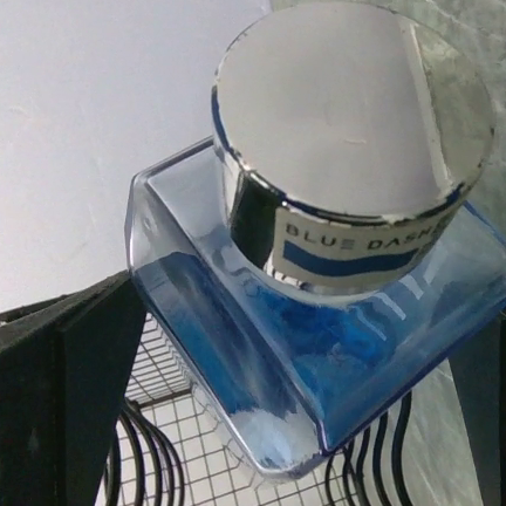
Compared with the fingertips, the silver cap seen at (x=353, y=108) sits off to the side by 1.2 cm to the right.
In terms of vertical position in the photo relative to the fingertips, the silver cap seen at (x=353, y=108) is further up.
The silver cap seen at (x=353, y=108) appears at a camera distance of 7.3 cm.
